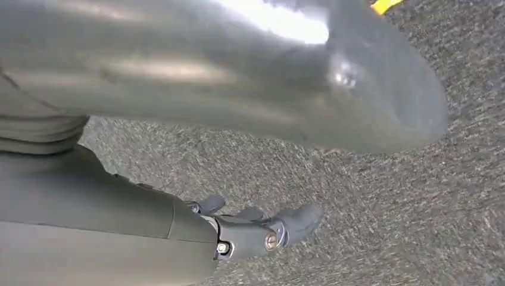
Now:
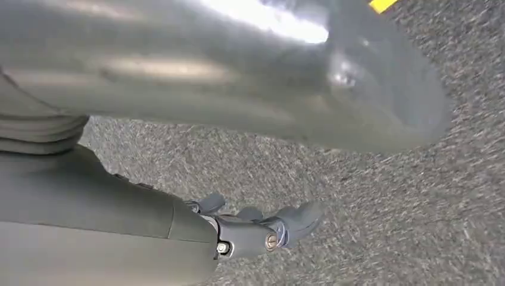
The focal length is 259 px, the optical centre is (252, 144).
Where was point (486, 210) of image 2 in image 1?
out of view
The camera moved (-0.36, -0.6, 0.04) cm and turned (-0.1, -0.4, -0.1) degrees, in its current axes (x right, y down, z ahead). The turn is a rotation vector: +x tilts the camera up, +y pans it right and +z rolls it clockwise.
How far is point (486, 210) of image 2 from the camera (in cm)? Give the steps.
Match in image 1: out of view, so can't triangulate
Estimated depth ≈ 55.2 cm
